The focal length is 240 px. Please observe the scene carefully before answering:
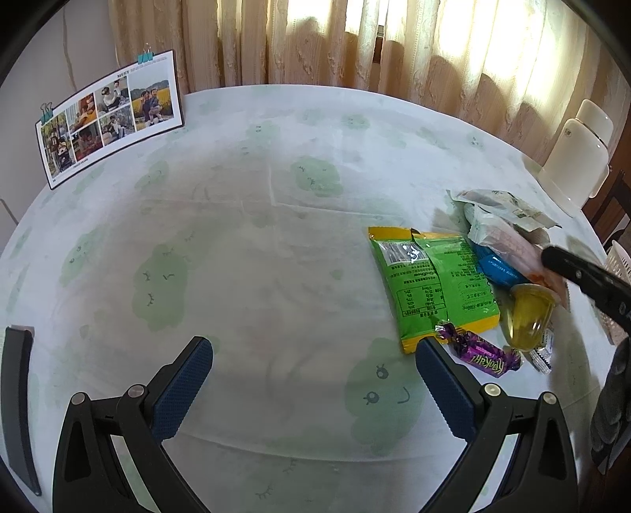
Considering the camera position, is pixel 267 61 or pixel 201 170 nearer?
pixel 201 170

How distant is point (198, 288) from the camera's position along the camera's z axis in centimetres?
14.3

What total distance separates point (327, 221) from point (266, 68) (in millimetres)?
761

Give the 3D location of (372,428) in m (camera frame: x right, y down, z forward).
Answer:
(0.030, 0.084, 0.102)

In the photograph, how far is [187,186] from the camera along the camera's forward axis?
0.669 ft

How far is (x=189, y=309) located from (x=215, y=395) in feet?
0.182

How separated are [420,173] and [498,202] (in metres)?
0.098

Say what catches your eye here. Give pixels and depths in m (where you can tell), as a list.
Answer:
- white pouch [501,203]: 0.169 m
- yellow jelly cup [529,316]
- white lattice basket [621,261]
- photo calendar [111,115]
- green packet [430,284]: 0.141 m
- white jug [576,158]

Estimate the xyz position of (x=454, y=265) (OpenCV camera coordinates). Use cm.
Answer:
(9.9, -0.1, 15.1)

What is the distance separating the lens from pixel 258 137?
26.5 cm

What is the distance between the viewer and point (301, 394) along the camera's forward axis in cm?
11.2

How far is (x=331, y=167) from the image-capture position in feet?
0.754

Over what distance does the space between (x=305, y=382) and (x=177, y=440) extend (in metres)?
0.080

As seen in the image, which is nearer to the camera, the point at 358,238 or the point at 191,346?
the point at 191,346

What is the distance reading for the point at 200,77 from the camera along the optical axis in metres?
0.615

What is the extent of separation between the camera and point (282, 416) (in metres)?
0.105

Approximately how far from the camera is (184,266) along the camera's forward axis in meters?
0.152

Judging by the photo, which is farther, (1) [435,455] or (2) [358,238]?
(2) [358,238]
